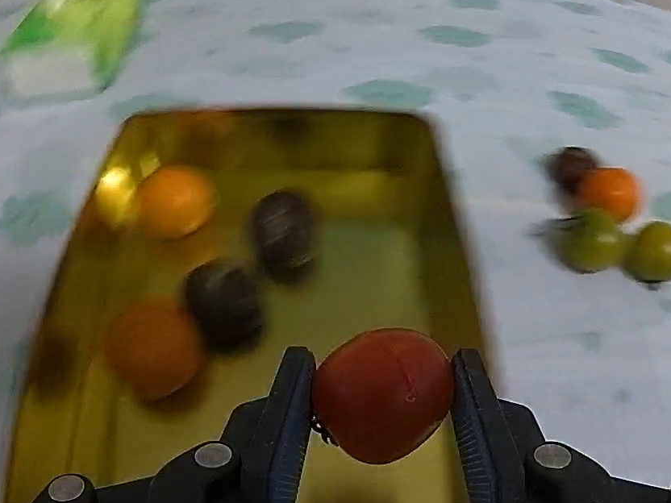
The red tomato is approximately 0.03 m in width.
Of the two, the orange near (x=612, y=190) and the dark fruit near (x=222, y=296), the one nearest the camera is the dark fruit.
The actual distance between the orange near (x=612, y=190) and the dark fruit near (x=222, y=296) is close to 0.22 m.
